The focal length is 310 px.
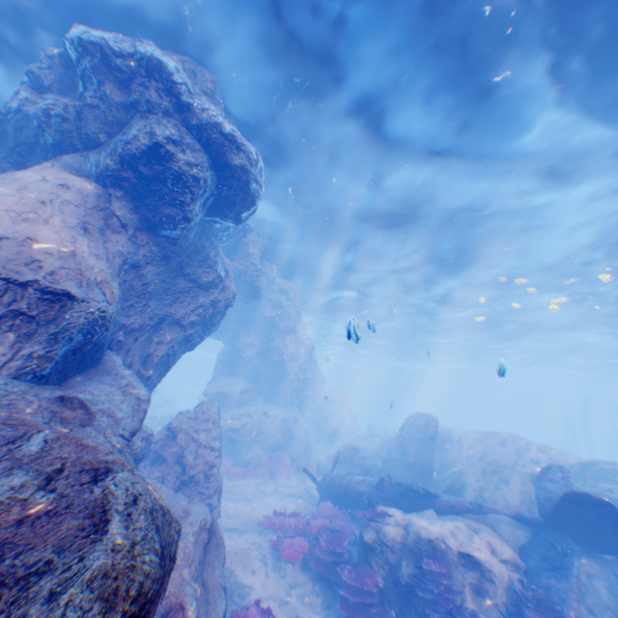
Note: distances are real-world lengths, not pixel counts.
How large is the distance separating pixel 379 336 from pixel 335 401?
9.56 metres

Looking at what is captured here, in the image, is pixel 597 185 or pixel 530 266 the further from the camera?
pixel 530 266

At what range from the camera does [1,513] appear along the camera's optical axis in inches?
84.3

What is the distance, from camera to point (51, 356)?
4.79m

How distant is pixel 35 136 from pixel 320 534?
14422mm

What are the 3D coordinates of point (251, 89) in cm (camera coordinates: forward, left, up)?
(959, 178, 682)

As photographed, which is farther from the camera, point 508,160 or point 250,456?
point 250,456

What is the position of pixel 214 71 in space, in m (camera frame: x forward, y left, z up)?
(9.18, 2.80, 7.04)

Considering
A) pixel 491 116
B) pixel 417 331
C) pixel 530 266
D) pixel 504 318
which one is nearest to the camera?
pixel 491 116

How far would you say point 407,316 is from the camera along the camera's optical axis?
2922 centimetres

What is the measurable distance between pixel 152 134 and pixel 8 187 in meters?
2.93

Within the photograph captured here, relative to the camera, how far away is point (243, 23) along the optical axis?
7953mm

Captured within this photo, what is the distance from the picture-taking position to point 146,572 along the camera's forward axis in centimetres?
211

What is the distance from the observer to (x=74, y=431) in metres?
3.84

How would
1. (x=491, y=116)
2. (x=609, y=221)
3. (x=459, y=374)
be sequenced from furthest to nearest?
1. (x=459, y=374)
2. (x=609, y=221)
3. (x=491, y=116)

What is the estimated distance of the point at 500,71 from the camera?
27.9ft

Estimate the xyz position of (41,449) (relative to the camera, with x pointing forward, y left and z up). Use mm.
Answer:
(2719, 2358, -1236)

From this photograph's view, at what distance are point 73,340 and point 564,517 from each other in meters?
12.6

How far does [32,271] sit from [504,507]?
13413 millimetres

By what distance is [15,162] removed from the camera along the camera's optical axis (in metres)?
7.85

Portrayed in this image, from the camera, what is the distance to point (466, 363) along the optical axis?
48906 millimetres

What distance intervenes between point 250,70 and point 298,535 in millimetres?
14656

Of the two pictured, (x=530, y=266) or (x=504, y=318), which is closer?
(x=530, y=266)
